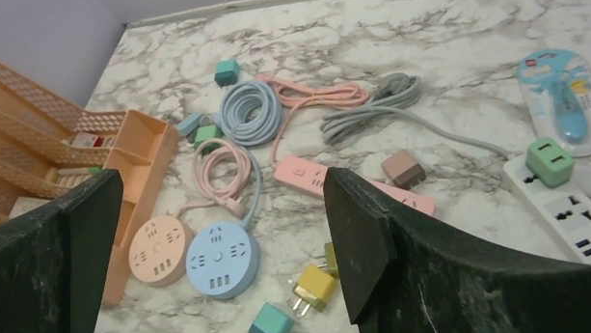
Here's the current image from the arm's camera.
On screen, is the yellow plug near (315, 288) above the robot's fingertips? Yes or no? No.
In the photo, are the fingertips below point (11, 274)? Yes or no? No.
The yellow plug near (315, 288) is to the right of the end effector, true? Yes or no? Yes.
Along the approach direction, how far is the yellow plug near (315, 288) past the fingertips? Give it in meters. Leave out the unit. 0.094
